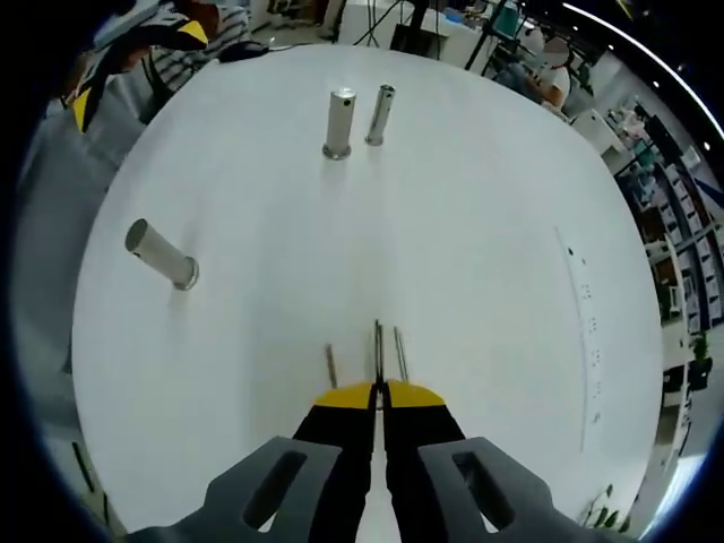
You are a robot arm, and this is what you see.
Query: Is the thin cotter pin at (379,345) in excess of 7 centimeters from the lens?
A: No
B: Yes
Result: B
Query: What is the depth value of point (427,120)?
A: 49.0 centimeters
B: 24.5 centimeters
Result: B
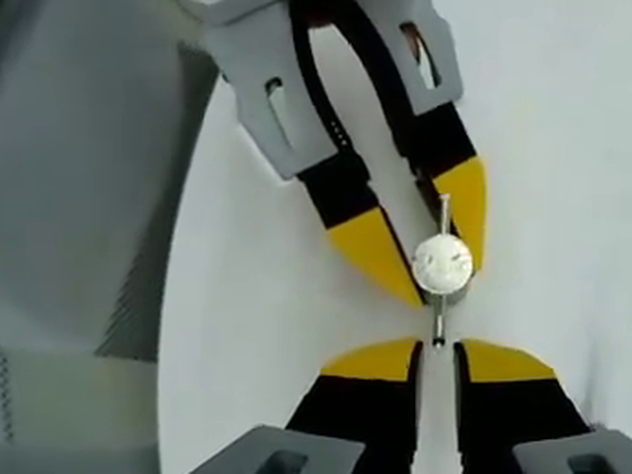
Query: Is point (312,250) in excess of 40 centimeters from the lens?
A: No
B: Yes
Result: A
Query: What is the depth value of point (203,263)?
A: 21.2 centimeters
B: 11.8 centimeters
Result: A
